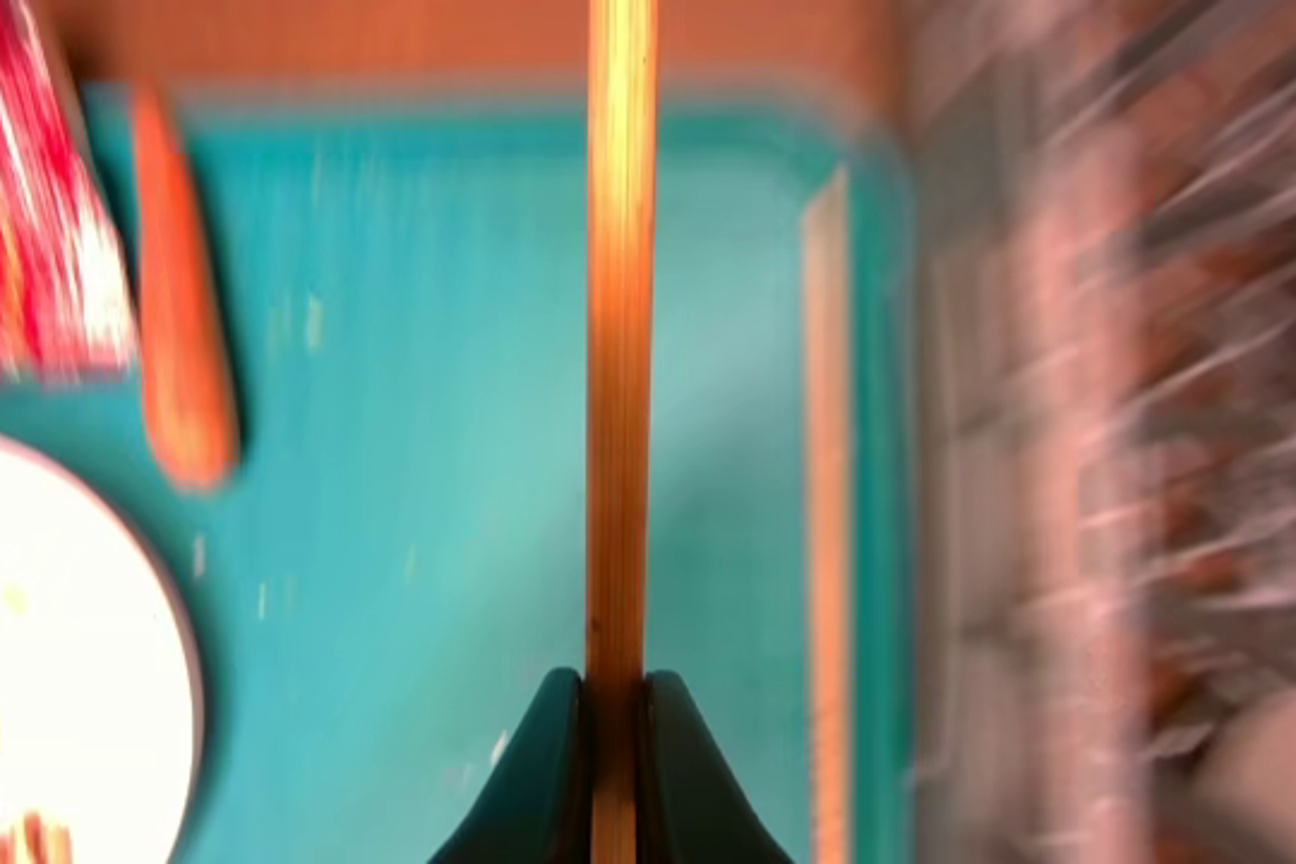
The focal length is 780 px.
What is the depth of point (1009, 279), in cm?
25.0
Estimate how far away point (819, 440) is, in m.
0.260
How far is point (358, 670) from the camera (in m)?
0.268
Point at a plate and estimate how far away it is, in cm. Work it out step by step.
Location: (18, 615)
Edge pixels: (25, 450), (25, 812)
Size in pixels = 812 − 450 = 362 px
Actual size ≈ 12.6 cm
Distance from the camera = focal length × actual size ÷ size in pixels = 780 × 12.6 ÷ 362 = 27.1 cm
